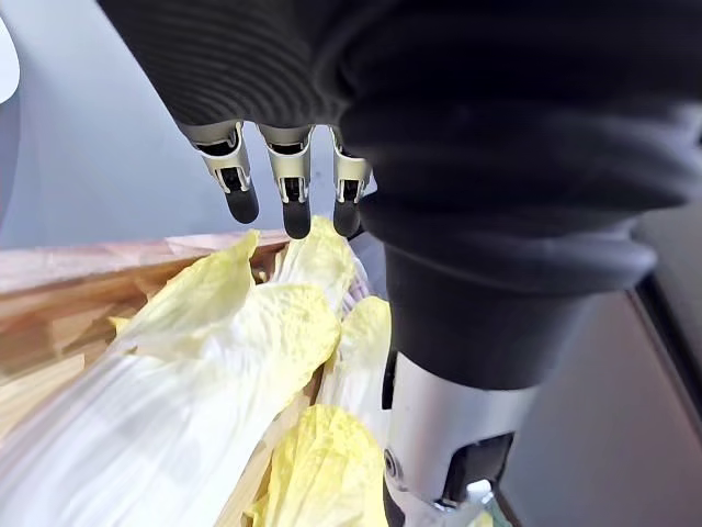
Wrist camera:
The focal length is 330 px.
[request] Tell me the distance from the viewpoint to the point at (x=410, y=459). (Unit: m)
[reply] 0.074 m
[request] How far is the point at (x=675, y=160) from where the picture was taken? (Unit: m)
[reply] 0.045 m
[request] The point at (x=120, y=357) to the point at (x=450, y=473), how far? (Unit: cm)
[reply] 12.9 cm
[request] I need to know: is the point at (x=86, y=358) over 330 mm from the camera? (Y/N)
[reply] N
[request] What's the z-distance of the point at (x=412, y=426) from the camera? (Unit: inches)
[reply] 2.8 in
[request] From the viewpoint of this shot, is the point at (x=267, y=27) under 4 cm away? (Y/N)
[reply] N
